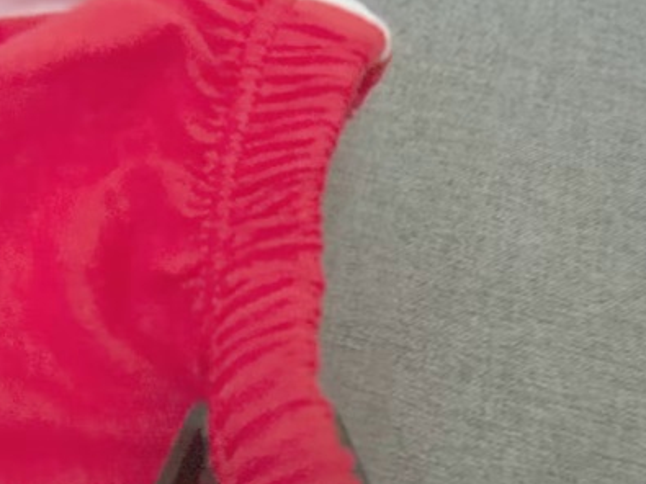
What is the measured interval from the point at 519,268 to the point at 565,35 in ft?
0.215

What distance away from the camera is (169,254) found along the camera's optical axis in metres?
0.132

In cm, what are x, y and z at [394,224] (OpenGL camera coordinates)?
(1.4, 0.3, -16.2)

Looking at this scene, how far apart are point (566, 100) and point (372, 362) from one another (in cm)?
7.8

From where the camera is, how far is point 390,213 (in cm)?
16.3

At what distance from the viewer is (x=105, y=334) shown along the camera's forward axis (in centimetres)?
13.1

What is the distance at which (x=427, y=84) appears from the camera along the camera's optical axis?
18.2cm

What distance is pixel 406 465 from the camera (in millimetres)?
138

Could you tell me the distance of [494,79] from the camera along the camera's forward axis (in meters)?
0.184

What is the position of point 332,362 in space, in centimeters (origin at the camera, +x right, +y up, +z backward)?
(0.2, -2.2, -14.6)

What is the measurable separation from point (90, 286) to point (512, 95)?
10.2cm

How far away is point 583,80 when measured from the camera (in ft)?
0.614

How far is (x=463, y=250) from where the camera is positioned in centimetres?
16.1

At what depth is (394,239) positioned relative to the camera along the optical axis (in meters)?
0.160

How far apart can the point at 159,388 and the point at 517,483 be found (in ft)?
0.212

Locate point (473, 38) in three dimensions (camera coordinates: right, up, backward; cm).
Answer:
(3.4, 4.6, -19.0)

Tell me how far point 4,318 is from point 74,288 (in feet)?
0.044
